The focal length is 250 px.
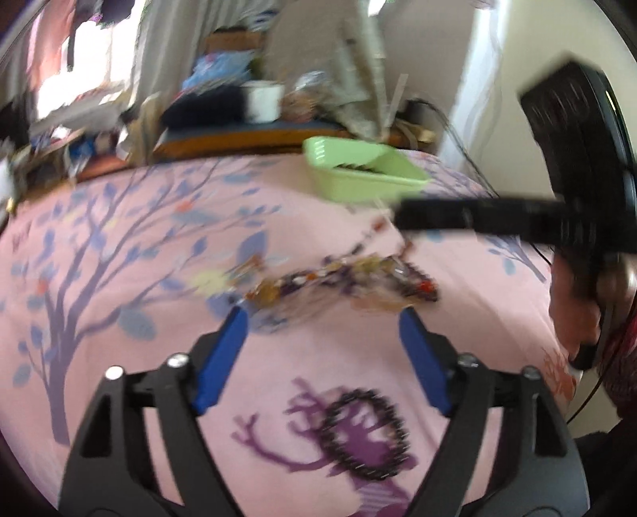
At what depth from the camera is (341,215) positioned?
306mm

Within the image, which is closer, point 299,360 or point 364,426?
point 364,426

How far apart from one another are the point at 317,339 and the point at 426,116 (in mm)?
672

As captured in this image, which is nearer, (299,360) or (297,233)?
(299,360)

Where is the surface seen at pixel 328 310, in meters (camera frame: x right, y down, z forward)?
(0.005, 0.048, 0.198)

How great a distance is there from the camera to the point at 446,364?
6.9 centimetres

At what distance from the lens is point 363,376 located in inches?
6.26

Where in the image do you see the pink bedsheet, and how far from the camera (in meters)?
[159, 278], 0.188 meters

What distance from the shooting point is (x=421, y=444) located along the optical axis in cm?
12.0

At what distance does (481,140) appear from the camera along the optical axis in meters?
0.57

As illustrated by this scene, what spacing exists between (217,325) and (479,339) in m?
0.23

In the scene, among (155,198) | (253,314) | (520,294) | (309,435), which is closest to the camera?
(309,435)

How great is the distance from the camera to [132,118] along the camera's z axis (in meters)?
0.76

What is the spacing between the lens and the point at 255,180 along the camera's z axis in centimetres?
34.9

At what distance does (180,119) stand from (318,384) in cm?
50.6

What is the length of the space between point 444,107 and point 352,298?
0.61 m

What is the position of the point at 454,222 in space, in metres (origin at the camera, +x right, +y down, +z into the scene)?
(0.065, -0.014, 0.108)

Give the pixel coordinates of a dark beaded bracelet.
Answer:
[364,433]

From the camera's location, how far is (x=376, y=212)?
32.5 cm

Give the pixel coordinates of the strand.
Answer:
[368,238]
